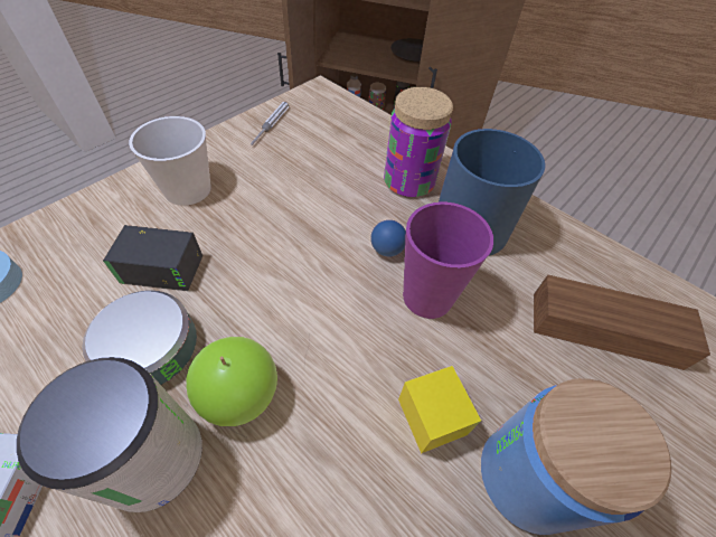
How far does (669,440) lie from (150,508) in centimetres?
41.7

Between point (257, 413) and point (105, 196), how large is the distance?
0.345m

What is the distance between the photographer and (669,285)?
1.464ft

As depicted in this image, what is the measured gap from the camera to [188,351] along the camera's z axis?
358 millimetres

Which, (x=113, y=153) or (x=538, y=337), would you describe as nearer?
(x=538, y=337)

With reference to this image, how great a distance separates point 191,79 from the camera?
2.360 metres

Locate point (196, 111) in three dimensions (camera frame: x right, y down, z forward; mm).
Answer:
(-865, -841, 2178)

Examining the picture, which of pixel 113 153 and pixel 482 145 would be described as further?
pixel 113 153

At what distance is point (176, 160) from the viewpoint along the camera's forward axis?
42.1 cm

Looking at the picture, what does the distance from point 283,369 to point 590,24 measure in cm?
263.4

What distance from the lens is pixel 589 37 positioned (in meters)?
2.225

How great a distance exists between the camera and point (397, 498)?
31.1cm

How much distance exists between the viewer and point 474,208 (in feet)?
1.324

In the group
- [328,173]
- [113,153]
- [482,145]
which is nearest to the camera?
[482,145]

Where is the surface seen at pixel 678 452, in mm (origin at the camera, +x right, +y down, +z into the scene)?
(268, 154, 341)

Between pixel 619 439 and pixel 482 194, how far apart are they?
23.0cm

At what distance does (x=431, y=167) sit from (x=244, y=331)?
275mm

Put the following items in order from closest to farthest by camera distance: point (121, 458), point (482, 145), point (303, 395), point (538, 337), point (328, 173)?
point (121, 458)
point (303, 395)
point (538, 337)
point (482, 145)
point (328, 173)

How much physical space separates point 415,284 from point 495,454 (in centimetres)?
14.7

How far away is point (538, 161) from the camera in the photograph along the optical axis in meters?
0.406

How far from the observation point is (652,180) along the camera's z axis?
6.615 ft

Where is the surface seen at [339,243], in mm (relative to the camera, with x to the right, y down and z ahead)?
(-21, -28, 460)
